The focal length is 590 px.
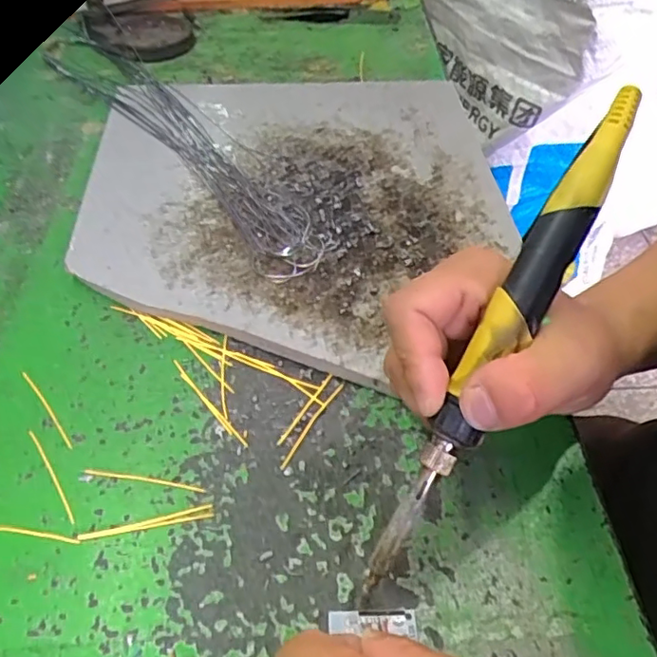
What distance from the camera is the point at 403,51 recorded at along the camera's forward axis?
51.4 centimetres

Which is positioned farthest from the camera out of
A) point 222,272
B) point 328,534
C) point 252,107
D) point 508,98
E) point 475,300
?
point 508,98

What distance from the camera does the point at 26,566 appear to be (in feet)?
0.756

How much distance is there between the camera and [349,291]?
12.33 inches

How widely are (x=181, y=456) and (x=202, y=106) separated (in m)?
0.283

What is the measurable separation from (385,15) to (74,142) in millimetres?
306

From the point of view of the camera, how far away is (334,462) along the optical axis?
0.862ft

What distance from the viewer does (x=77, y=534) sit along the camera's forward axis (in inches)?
9.39

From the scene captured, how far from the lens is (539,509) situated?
24.9cm

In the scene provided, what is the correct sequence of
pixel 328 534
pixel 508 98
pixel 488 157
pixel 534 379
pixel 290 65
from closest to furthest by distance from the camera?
pixel 534 379 < pixel 328 534 < pixel 290 65 < pixel 508 98 < pixel 488 157

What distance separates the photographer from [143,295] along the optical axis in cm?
31.0

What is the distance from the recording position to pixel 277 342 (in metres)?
0.292

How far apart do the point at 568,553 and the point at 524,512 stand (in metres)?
0.022

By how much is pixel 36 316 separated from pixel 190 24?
0.372m

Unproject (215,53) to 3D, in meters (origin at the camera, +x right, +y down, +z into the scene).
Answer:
(-0.101, -0.246, 0.529)

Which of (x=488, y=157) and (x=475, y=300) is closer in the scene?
(x=475, y=300)

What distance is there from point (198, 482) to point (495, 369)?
135 mm

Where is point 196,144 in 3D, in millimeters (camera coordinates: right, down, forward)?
(-90, -126, 404)

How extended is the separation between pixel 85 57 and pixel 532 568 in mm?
522

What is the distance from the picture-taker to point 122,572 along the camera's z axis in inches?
9.04

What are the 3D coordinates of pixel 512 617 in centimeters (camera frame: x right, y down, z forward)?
(6.9, 10.8, 22.1)

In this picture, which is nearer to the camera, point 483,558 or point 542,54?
point 483,558

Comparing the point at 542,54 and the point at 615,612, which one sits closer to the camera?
the point at 615,612
